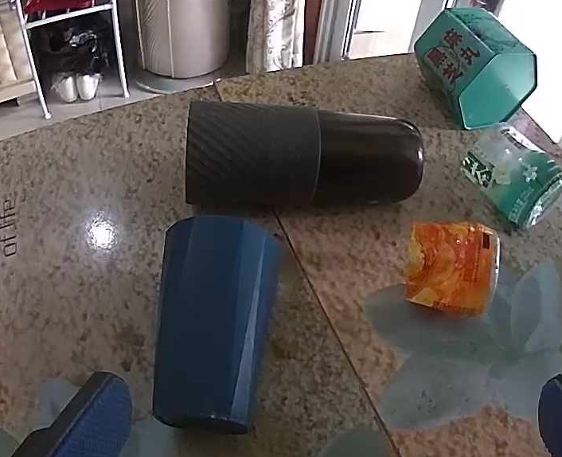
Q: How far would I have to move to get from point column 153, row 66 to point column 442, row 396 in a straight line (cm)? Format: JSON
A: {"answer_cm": 162.5}
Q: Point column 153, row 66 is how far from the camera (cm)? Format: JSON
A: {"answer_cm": 165.2}
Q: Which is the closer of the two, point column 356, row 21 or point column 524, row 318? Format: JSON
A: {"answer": "point column 524, row 318"}
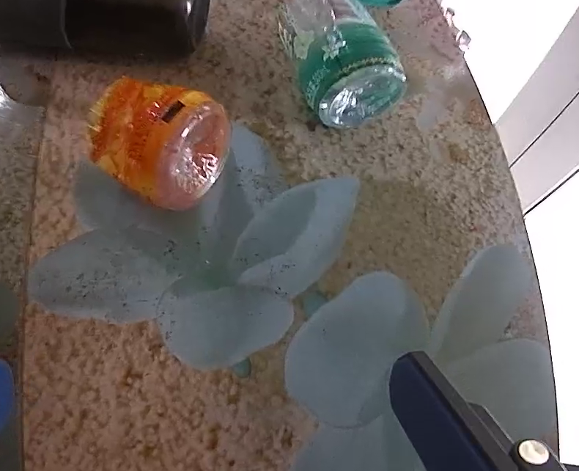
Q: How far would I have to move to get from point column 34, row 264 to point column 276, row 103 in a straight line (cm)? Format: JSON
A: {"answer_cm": 18.6}
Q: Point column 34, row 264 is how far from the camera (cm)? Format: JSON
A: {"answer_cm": 23.3}
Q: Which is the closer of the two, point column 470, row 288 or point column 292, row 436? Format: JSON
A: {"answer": "point column 292, row 436"}
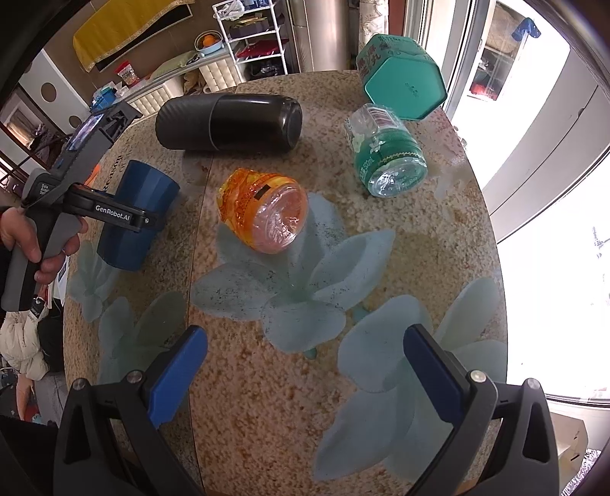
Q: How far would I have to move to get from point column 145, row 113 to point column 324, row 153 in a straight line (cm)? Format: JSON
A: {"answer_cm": 213.9}
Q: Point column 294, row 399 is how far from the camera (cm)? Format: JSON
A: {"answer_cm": 17.7}
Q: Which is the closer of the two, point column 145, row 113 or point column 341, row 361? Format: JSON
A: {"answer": "point column 341, row 361"}
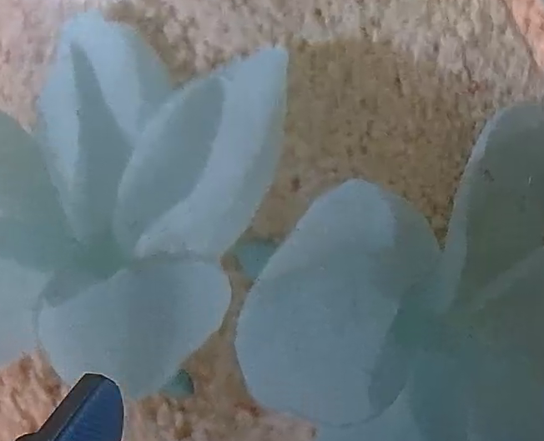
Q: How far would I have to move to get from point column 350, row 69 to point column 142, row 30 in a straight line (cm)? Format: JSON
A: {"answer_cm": 8.7}
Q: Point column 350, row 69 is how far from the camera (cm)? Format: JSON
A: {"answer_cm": 20.0}
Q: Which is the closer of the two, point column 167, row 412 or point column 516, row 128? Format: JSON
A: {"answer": "point column 167, row 412"}
